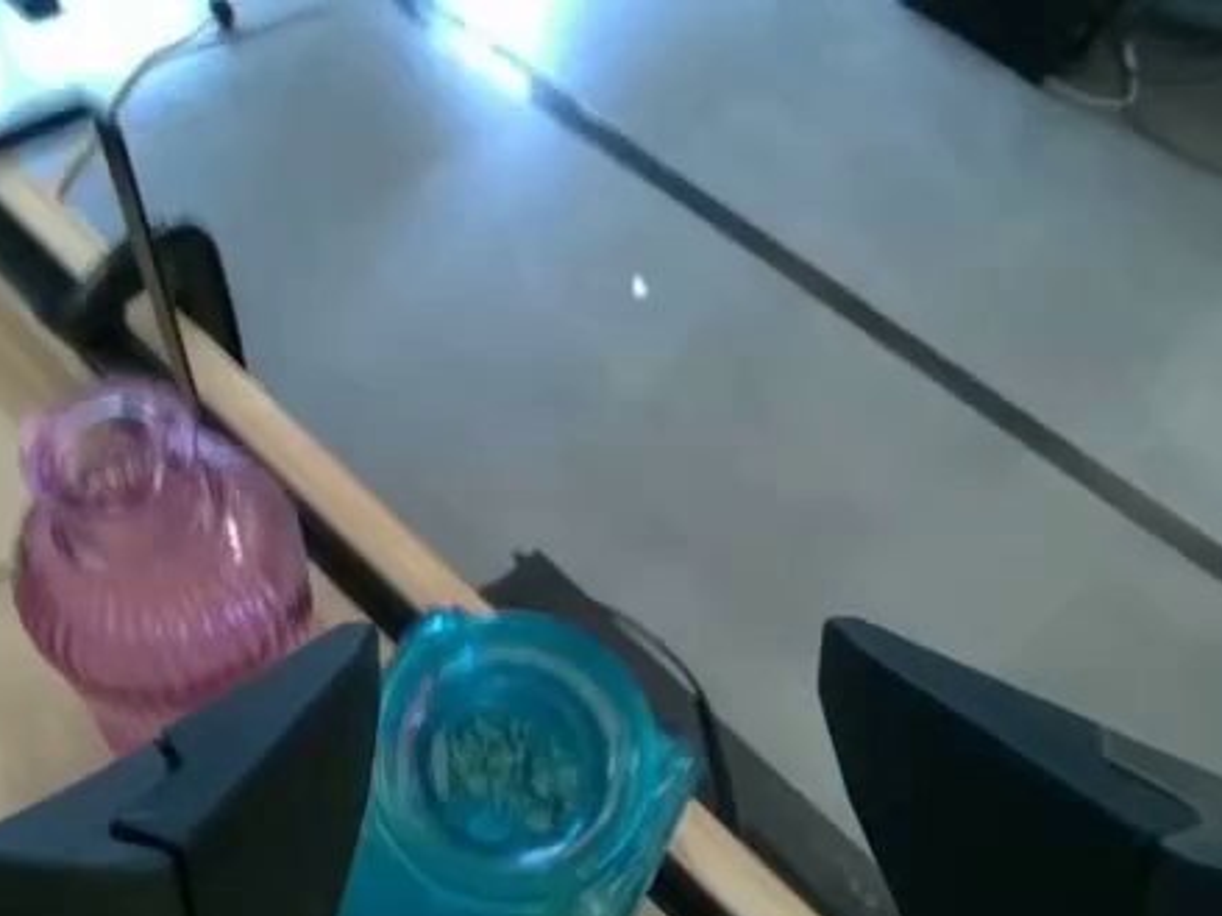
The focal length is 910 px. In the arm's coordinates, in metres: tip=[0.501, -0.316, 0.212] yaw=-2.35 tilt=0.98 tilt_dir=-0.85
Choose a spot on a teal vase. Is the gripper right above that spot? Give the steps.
Teal vase: at (508, 767)
Where the gripper would land: (569, 768)
Error right in the picture ≈ -0.010 m
Error up in the picture ≈ 0.000 m
Picture right, in the arm's axes = (cos(yaw), sin(yaw)) = (cos(-2.35), sin(-2.35)) = (-0.703, -0.711)
Picture up, in the arm's axes = (-sin(yaw), cos(yaw)) = (0.711, -0.703)
Move = error right × picture right + error up × picture up = -0.010 × (-0.703, -0.711) + 0.000 × (0.711, -0.703) = (0.007, 0.007) m
Target = tip + move = (0.501, -0.316) + (0.007, 0.007) = (0.508, -0.309) m
Length of the move = √(0.007² + 0.007²) = 0.010 m
Lined up (within 0.02 m)? 0.010 < 0.02, so yes
